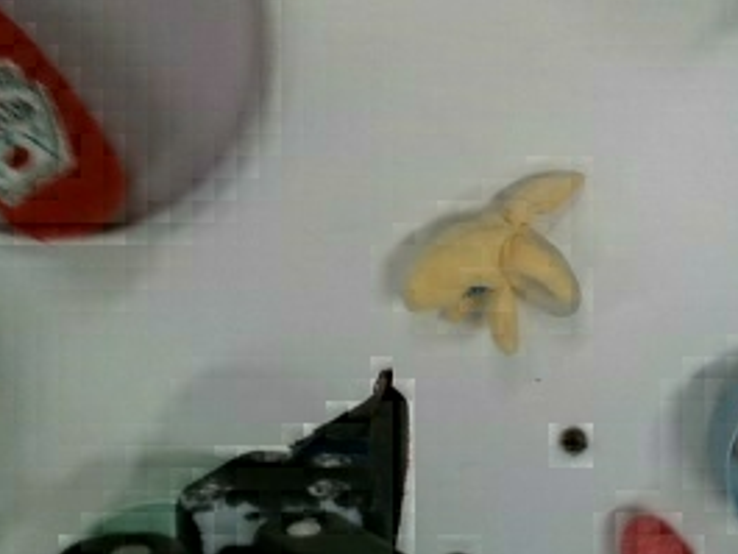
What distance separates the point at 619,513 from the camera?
0.47m

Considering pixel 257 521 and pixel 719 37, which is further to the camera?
pixel 719 37

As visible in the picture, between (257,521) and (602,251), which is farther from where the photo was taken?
(602,251)

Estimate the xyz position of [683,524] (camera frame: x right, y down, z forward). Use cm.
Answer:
(17.4, 13.7, 46.7)

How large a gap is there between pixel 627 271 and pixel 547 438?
10.4 centimetres

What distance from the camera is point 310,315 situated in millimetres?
469

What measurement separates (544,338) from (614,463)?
3.13 inches

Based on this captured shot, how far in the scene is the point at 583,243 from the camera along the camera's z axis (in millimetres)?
474

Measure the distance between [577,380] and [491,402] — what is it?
50 mm

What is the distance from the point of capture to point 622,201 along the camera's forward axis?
1.555ft

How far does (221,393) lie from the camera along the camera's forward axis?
46.9cm

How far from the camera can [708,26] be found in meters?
0.47

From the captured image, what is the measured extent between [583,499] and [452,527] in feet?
0.24

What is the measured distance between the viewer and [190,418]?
0.47 meters

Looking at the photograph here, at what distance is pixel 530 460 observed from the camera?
47.4 cm

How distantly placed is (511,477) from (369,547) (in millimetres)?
391

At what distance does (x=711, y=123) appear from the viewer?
0.47m

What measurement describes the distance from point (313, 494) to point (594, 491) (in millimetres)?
391

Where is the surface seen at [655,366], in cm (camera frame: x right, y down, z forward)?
(16.0, 5.0, 47.0)

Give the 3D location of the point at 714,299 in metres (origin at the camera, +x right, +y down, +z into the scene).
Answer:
(0.194, 0.013, 0.470)
